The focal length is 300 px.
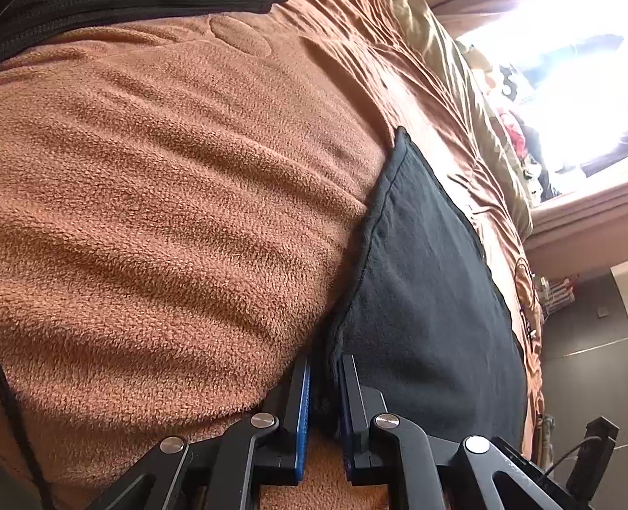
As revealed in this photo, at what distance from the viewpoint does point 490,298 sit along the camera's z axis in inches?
15.02

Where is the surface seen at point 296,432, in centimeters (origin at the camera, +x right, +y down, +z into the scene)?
(-0.5, 4.7, 6.9)

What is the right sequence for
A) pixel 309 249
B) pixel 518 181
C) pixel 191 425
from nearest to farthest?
pixel 191 425
pixel 309 249
pixel 518 181

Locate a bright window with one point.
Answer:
(573,64)

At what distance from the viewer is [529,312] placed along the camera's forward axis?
811mm

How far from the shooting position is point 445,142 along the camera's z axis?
62.5 cm

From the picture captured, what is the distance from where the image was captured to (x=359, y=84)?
0.27 metres

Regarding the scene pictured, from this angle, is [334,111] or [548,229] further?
[548,229]

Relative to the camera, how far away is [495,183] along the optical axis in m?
0.85

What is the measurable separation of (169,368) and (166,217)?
52mm

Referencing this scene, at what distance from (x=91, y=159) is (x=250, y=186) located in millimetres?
75

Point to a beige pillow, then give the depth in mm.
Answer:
(453, 78), 828 mm

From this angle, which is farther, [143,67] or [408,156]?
[408,156]

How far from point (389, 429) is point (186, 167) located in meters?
0.12

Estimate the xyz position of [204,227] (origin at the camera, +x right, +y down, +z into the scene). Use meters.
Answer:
(-0.041, -0.011, 0.106)

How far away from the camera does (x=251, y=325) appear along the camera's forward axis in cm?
10.7

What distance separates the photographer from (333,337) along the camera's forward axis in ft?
0.42

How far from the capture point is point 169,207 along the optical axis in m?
0.10

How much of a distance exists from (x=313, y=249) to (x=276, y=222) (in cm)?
2.4
